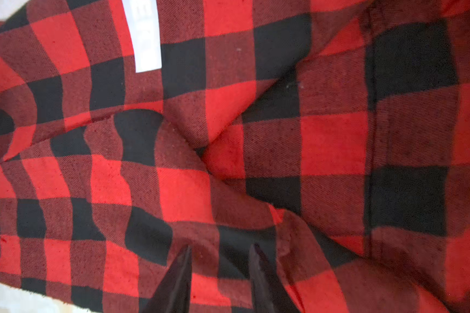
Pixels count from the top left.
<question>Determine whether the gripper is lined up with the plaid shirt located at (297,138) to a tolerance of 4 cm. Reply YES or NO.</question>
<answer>NO</answer>
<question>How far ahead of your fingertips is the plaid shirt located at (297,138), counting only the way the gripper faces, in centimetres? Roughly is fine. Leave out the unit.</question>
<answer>5</answer>
